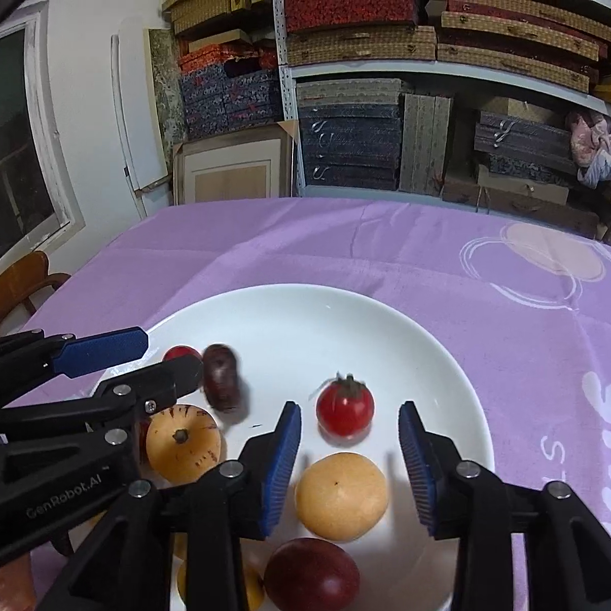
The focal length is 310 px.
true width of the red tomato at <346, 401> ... 30 millimeters
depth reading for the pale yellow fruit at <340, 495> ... 123 millimeters
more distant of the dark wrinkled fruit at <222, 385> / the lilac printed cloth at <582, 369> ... The lilac printed cloth
